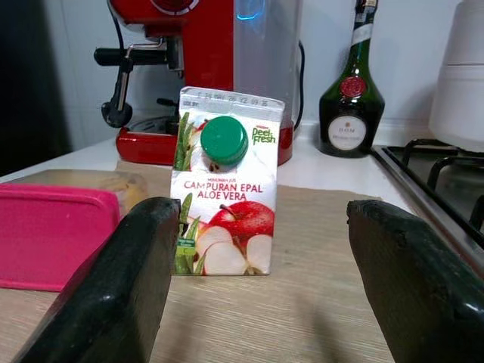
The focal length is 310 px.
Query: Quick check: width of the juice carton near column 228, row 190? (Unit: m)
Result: Approximately 0.065 m.
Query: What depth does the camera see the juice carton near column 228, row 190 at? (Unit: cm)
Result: Approximately 18.7 cm.
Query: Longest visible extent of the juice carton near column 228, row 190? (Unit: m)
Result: Roughly 0.117 m.
